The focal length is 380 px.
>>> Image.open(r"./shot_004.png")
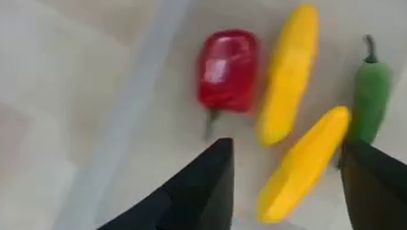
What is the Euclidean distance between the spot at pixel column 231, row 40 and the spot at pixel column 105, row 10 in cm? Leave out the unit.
5.7
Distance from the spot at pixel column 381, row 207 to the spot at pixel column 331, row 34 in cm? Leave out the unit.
11.5
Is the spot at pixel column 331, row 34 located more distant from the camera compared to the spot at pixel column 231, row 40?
yes
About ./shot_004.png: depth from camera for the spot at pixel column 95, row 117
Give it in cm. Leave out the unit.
17.6
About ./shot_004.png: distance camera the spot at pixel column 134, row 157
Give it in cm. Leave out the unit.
18.0
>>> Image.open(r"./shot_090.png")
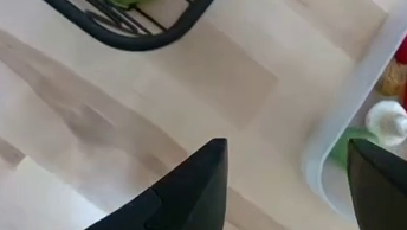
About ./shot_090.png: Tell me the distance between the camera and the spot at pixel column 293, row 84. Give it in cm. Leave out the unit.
25.4
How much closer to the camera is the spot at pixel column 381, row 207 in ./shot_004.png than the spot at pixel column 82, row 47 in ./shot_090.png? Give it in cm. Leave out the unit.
17.0
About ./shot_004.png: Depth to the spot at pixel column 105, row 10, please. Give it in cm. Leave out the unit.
17.0
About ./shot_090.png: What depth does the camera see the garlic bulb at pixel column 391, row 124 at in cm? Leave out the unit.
23.3
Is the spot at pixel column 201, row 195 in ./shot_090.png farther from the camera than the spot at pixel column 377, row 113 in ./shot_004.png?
no
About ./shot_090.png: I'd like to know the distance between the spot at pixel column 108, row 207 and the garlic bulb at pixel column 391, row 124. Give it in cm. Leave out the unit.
18.4
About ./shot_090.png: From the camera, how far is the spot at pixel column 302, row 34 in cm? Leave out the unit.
25.6
